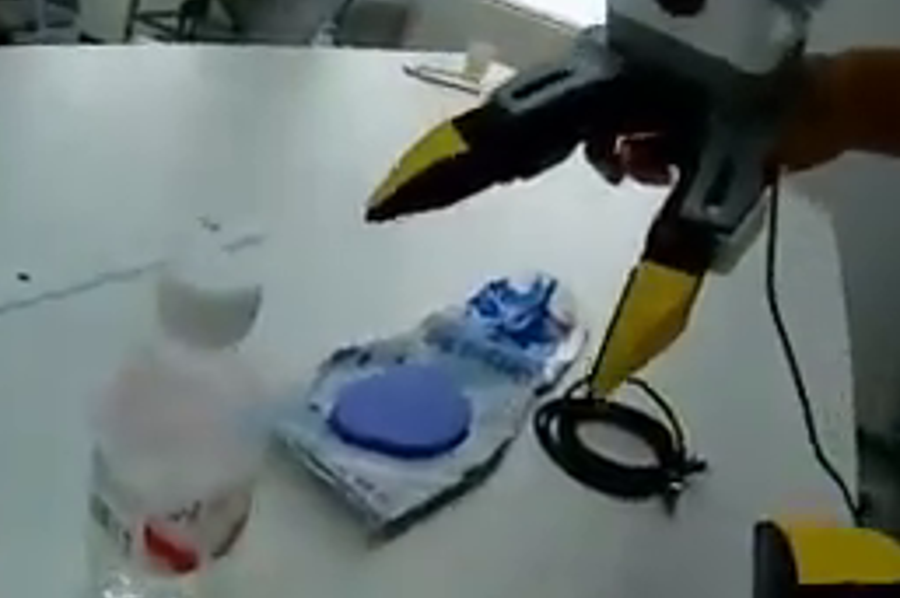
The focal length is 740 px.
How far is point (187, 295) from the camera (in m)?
0.21
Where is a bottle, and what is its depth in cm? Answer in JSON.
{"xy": [180, 428], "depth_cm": 22.0}
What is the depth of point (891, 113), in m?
0.27
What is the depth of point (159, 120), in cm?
88.2
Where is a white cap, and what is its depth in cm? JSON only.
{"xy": [211, 288], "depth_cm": 21.1}
